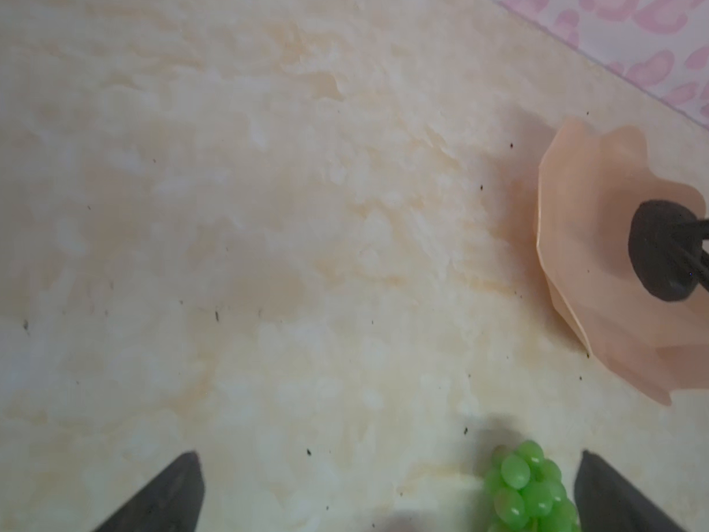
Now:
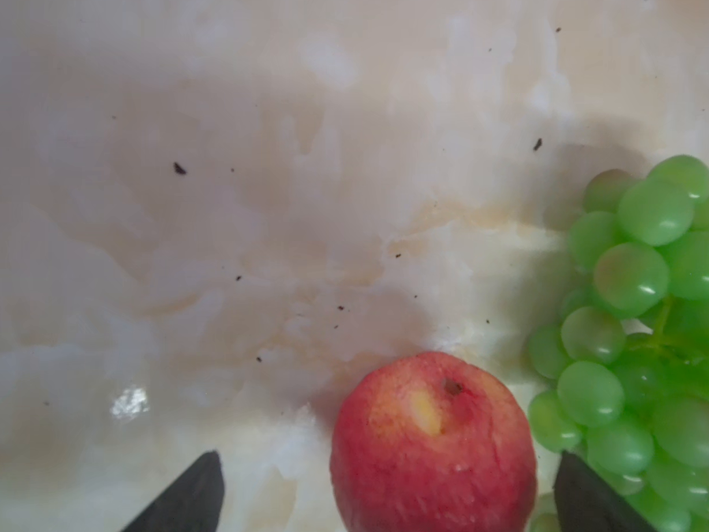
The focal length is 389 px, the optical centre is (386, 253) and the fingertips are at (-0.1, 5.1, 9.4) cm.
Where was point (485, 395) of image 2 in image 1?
out of view
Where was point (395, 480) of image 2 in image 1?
out of view
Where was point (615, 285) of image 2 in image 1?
[503, 510]
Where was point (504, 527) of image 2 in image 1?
out of view
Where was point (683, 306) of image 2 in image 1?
[540, 521]
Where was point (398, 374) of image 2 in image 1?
out of view
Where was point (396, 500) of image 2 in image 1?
out of view
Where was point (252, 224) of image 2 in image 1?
[335, 479]
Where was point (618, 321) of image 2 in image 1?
out of view
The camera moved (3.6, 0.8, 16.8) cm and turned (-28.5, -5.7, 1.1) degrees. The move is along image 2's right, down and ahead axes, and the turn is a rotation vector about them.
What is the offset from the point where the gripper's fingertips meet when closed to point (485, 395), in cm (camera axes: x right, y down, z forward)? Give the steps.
Same point in image 1: out of view, so can't triangulate
Depth by eye: about 10.5 cm
Right of the camera: about 2.7 cm
Down from the camera: about 3.6 cm
Offset = (right, down, depth) - fingertips = (2.7, 3.6, 10.5) - (-0.1, 5.1, 9.4) = (2.8, -1.5, 1.1) cm
Between the fingers? no
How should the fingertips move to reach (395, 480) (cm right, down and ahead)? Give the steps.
Same point in image 1: out of view, so can't triangulate
Depth by eye: about 9.2 cm
Right of the camera: about 0.2 cm
Down from the camera: about 5.0 cm
Offset = (right, down, depth) - fingertips = (0.2, 5.0, 9.2) - (-0.1, 5.1, 9.4) = (0.3, -0.1, -0.2) cm
Between the fingers? yes
